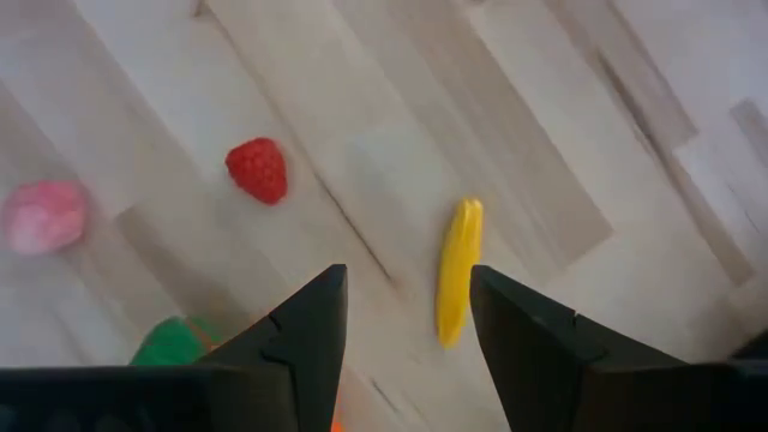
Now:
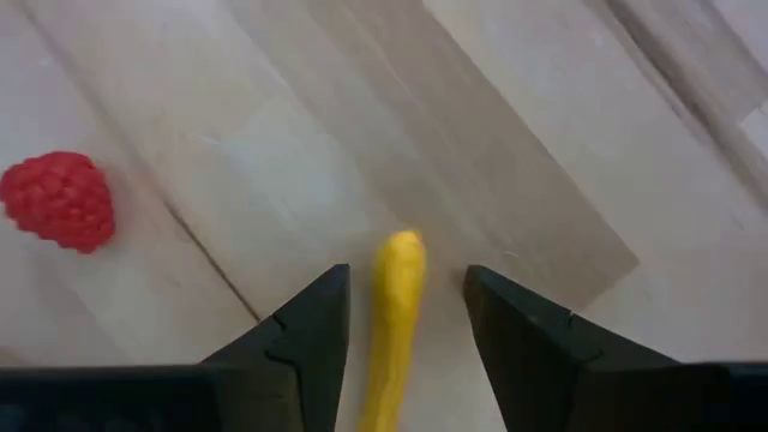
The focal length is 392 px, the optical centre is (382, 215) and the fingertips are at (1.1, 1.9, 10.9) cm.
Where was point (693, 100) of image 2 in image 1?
[648, 132]
